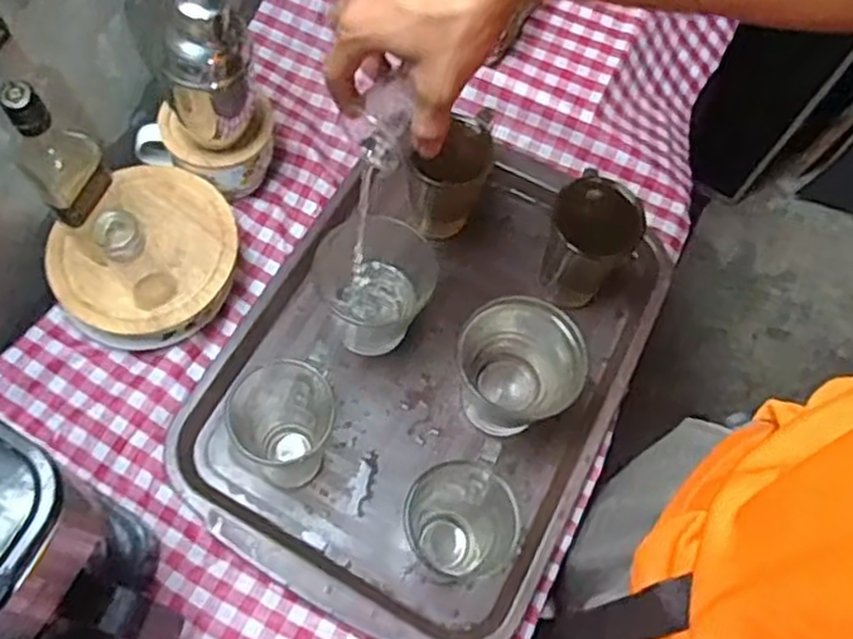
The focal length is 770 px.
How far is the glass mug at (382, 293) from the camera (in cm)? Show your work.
Edge pixels: (371, 214), (371, 357)
Actual span ≈ 12.0 cm
Span in pixels = 357 − 214 = 143 px
Distance from the camera = focal length × actual span / span in pixels = 770 × 12.0 / 143 = 64.6 cm
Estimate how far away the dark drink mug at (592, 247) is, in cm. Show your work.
Edge pixels: (631, 191), (542, 286)
Actual span ≈ 11.0 cm
Span in pixels = √((631 − 542)² + (286 − 191)²) = 130 px
Distance from the camera = focal length × actual span / span in pixels = 770 × 11.0 / 130 = 65.2 cm
